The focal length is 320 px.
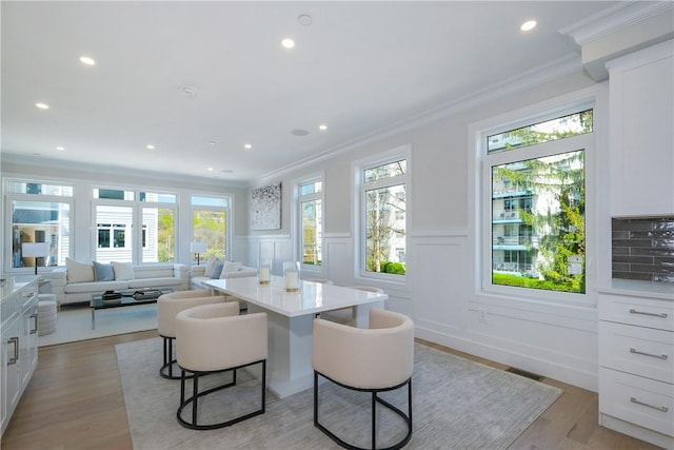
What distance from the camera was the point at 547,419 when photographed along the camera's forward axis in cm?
209

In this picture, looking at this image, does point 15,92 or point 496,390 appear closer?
point 496,390

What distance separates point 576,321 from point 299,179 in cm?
487

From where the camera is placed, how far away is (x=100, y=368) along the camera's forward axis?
9.80 feet

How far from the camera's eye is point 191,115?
3.85 metres

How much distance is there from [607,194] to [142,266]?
766 centimetres

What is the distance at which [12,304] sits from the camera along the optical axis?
211 cm

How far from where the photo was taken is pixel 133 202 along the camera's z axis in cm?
695

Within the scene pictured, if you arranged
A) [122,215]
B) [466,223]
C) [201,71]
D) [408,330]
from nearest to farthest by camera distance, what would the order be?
[408,330] → [201,71] → [466,223] → [122,215]

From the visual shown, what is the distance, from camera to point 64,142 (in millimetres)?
4941

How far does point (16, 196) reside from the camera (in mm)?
5750

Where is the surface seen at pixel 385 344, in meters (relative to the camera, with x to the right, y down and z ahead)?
(0.27, 0.66, 1.74)

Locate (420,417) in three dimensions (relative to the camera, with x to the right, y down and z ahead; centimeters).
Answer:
(56, 129, 211)

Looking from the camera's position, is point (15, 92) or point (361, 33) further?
point (15, 92)

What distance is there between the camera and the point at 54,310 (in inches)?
164

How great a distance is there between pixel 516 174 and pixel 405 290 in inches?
71.9

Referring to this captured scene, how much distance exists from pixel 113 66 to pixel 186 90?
0.61m

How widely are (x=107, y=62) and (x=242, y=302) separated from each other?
358 cm

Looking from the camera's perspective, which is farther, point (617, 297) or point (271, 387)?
point (271, 387)

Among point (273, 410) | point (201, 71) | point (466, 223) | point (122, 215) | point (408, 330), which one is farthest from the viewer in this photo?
point (122, 215)

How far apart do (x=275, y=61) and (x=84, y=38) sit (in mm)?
1389

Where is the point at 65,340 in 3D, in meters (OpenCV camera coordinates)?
(-3.23, 1.38, 3.75)

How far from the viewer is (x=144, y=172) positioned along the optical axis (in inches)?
275
